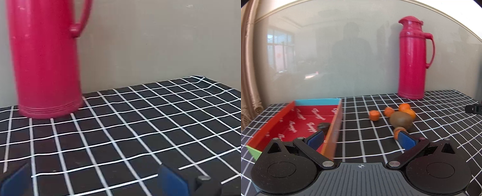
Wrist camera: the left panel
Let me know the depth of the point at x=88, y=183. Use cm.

About 25.6 centimetres

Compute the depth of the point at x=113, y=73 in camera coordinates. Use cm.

About 57.6 centimetres

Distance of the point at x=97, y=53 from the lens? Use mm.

About 547 millimetres

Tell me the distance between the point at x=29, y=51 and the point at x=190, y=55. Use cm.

About 43.6 centimetres

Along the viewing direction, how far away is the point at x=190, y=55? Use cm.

About 64.3 centimetres

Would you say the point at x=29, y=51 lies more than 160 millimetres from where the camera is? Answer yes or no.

Yes

